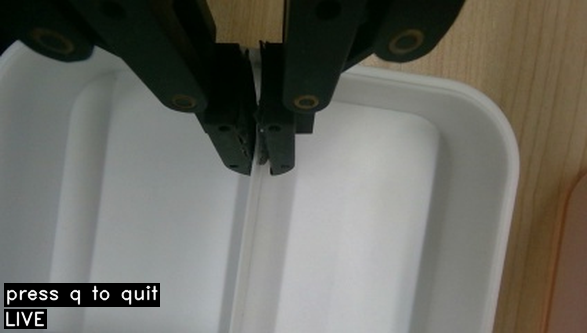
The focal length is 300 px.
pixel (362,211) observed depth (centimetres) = 11.9
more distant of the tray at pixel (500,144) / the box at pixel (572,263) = box
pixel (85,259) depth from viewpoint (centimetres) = 12.3
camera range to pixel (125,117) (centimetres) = 10.7
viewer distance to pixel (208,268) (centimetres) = 12.1
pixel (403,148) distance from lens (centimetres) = 11.8
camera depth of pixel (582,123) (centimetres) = 11.9
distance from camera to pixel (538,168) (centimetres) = 11.9
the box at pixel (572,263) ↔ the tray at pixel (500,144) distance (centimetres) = 6.7
